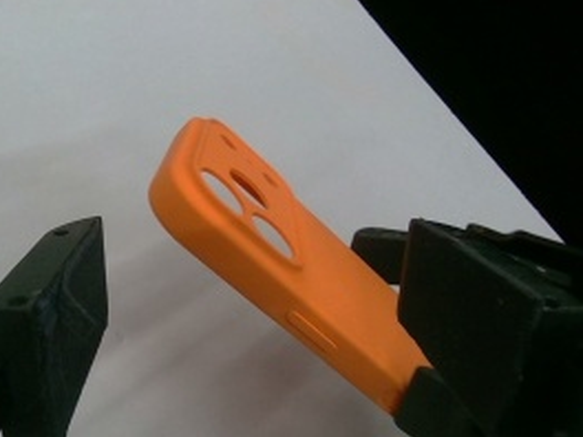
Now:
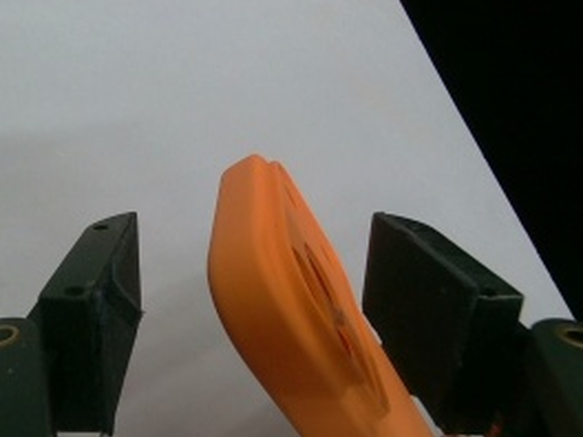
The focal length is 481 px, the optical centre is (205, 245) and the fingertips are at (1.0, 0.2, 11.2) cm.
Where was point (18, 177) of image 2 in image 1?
[11, 199]
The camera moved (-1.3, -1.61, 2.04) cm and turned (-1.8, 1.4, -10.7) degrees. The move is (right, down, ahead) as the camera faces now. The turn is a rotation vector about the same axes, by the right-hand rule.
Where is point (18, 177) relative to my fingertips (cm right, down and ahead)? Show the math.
In image 1: (11, 199)
Lens distortion: small
With the camera's turn undone = (11, 199) rotated by (1.8, -1.4, 10.7) degrees = (10, 146)
Parallax in y = 146 - 177 = -31 px
Pixels from centre = 146 - 245 = -99 px
Depth = (focal length · move down - pixels from centre · move ahead) / parallax = (481 · (-1.61) - (-99) · 2.04) / (-31) = (-774.41 - (-201.96)) / (-31) = -572.45 / (-31) = 18.5 cm
Right of the camera = (x - centre x) · depth / focal length = (18 - 205) · 18.5 / 481 = -7.2 cm
Down from the camera = (y - centre y) · depth / focal length = (177 - 245) · 18.5 / 481 = -2.6 cm
From the fingertips = (right, down, depth) - fingertips = (-7.2, -2.6, 18.5) - (1.0, 0.2, 11.2) = (-8.2, -2.8, 7.3) cm
Between the fingers? no
